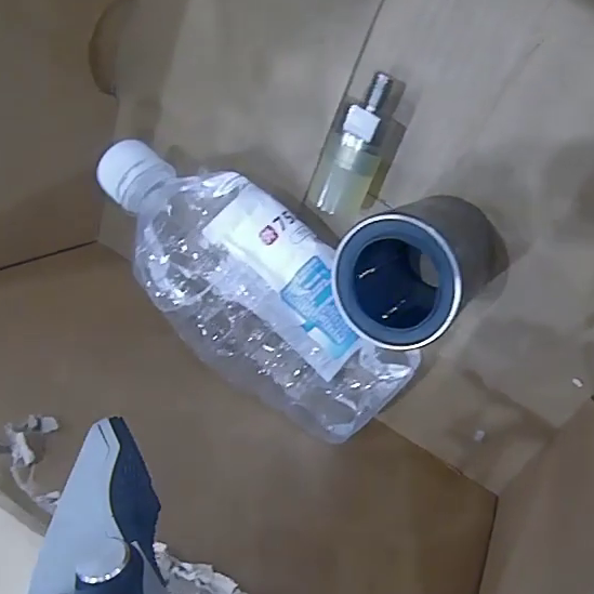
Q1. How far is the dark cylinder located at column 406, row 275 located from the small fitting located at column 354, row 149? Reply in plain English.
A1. Straight line: 66 millimeters.

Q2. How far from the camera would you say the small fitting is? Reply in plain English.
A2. The depth is 243 millimeters.

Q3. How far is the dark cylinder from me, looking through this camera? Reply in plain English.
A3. The depth is 235 millimeters.

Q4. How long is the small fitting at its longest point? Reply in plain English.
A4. Around 73 millimeters, longest side.

